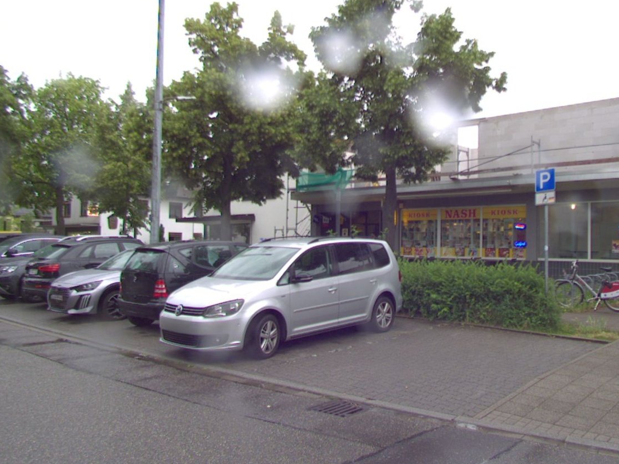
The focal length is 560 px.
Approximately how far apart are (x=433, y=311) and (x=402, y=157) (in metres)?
6.05

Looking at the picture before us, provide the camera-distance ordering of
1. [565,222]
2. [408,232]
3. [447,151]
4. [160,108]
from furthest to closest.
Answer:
[408,232]
[565,222]
[160,108]
[447,151]

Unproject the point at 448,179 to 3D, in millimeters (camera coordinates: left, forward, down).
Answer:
(-5776, 22614, -2140)

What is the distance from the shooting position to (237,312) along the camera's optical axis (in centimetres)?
751

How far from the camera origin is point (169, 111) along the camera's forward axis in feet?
68.3

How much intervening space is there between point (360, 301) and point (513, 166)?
45.8 ft

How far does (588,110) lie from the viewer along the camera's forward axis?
60.9 feet

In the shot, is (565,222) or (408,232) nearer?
(565,222)

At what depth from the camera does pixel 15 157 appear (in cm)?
3146

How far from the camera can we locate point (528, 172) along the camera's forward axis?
20114 millimetres

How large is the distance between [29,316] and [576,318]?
1161 centimetres

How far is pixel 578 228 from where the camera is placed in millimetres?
19325

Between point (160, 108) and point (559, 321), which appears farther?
point (160, 108)

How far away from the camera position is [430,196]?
22112mm

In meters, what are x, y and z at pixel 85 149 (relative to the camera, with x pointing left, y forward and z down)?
(12.11, 31.71, -4.42)

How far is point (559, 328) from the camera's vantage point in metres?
9.40

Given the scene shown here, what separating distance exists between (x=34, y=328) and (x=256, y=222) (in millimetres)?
26728

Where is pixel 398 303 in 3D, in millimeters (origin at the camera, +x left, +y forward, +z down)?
(-1608, 9885, 1251)

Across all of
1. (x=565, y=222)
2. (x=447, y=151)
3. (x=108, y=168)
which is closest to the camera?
(x=447, y=151)

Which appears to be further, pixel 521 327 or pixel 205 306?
pixel 521 327

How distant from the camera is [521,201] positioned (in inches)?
811

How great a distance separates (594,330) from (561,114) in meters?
12.3

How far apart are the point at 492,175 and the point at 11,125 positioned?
25.4 m
